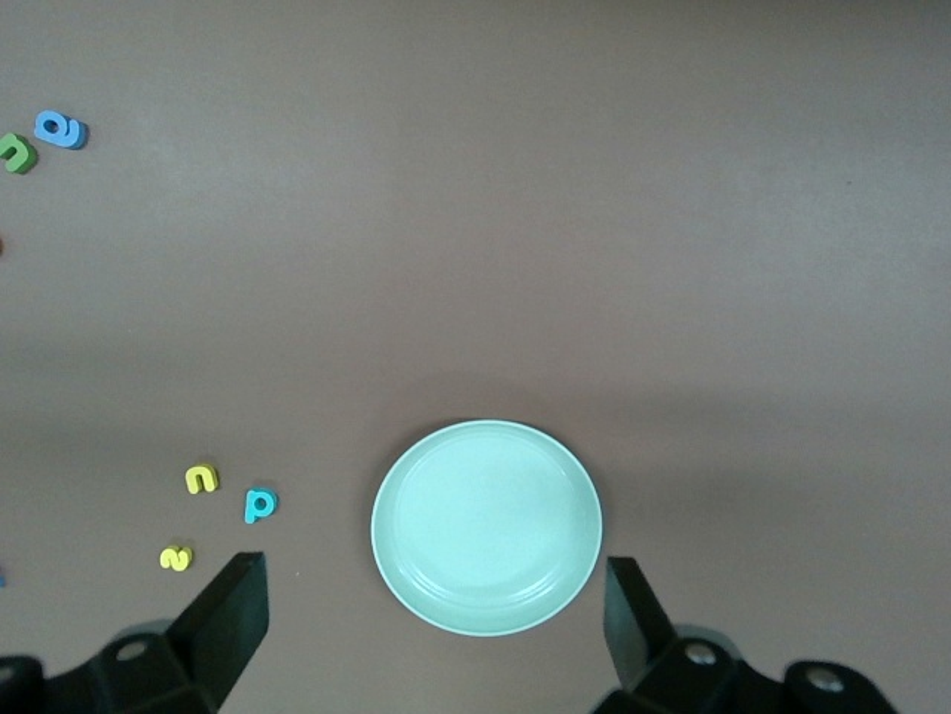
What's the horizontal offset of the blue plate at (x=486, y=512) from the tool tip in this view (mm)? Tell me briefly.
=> Should be 21 mm right.
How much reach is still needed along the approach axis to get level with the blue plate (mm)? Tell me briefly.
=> About 337 mm along the axis.
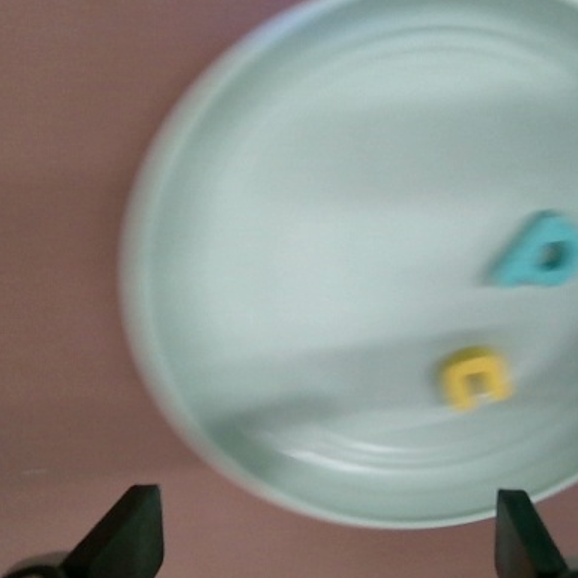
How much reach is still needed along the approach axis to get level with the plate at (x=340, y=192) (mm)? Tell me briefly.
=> About 42 mm along the axis.
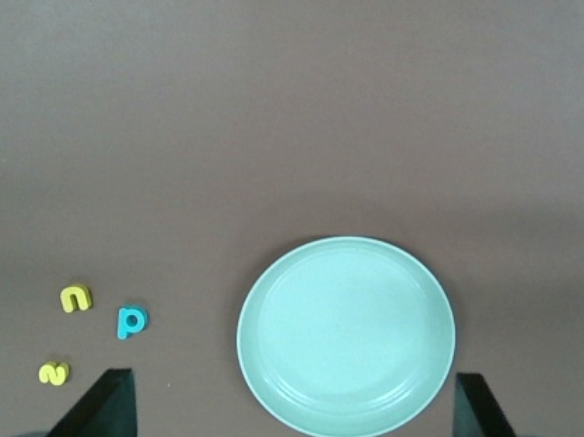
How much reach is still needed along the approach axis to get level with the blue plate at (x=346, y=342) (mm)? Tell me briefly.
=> About 337 mm along the axis.
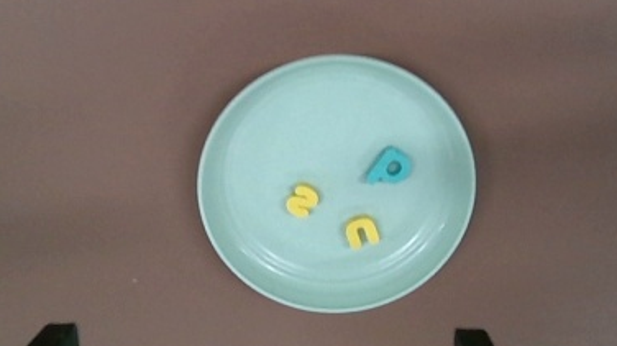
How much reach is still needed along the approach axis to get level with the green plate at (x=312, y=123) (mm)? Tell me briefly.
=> About 301 mm along the axis.
